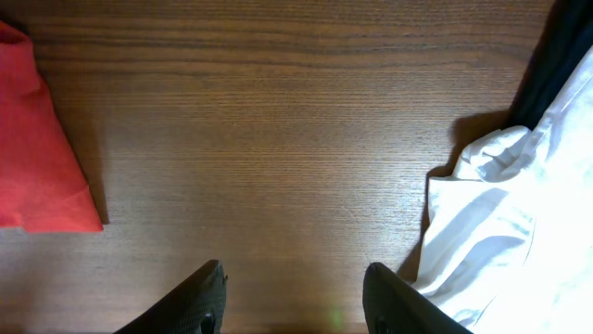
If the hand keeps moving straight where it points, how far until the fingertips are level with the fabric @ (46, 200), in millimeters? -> Roughly 150 mm ahead of the tips.
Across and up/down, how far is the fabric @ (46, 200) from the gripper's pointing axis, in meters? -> It's 0.217 m left and 0.064 m down.
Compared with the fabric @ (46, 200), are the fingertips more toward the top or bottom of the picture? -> The fingertips are nearer the bottom of the picture than the fabric @ (46, 200).
